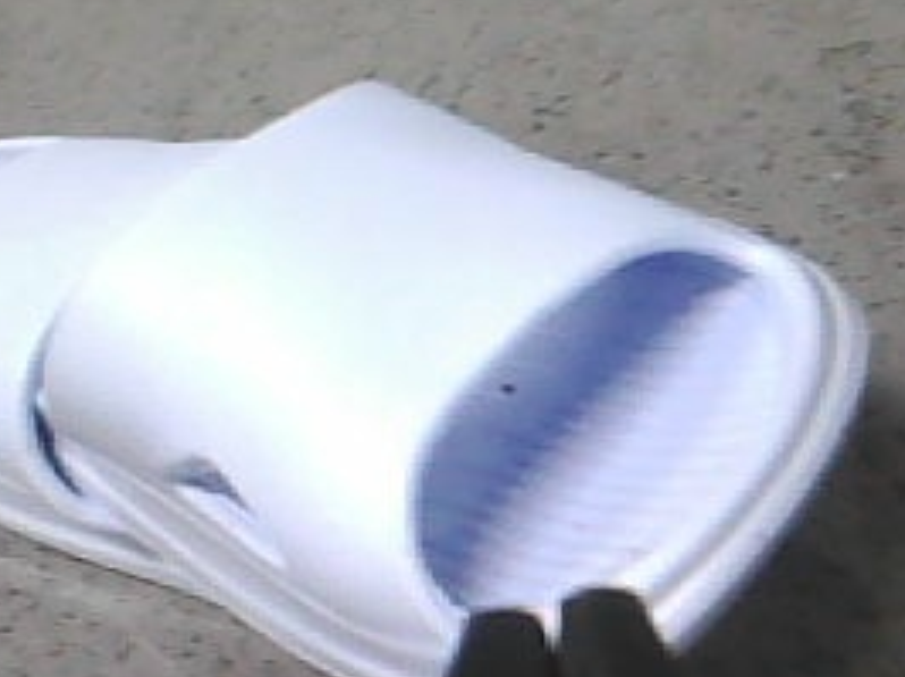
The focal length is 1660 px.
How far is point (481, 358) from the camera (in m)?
0.237
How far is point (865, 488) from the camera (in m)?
0.316
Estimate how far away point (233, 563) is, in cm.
26.7
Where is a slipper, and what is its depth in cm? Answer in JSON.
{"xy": [365, 375], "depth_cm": 24.0}
